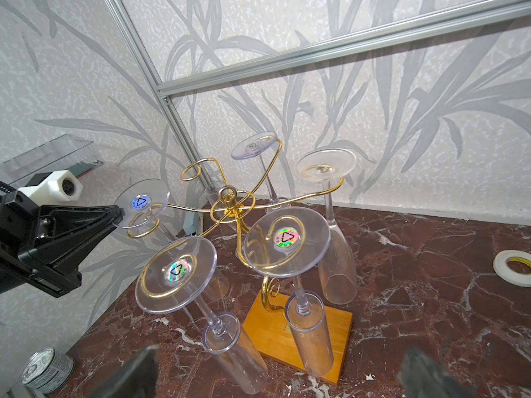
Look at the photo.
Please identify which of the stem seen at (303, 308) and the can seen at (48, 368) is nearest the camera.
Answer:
The stem.
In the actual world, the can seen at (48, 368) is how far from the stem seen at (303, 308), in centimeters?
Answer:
~64.4 cm.
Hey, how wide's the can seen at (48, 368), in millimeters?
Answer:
~92 mm.
